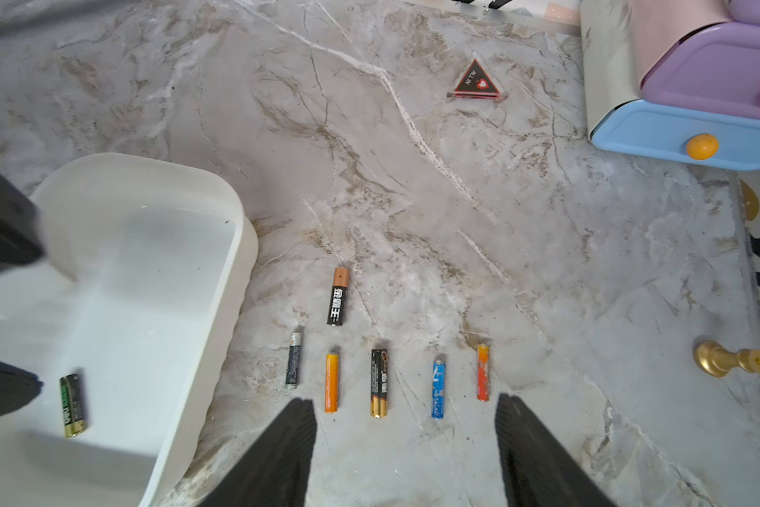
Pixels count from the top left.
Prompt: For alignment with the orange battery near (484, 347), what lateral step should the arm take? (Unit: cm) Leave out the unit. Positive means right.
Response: 6.7

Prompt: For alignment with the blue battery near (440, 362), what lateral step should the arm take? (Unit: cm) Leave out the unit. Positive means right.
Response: 2.7

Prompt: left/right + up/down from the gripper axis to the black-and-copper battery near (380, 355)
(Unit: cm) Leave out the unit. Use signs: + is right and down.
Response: [-2.4, 12.0]

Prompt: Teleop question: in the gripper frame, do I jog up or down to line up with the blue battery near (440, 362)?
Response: down

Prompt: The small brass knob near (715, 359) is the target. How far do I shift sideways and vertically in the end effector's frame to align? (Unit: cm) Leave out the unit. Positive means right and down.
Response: [27.4, 13.2]

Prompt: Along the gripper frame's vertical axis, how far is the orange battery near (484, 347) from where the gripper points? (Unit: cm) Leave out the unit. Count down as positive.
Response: 12.2

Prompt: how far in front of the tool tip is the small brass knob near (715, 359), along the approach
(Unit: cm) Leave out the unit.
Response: 14.5

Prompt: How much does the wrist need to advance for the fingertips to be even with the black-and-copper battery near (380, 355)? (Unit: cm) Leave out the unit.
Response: 13.6

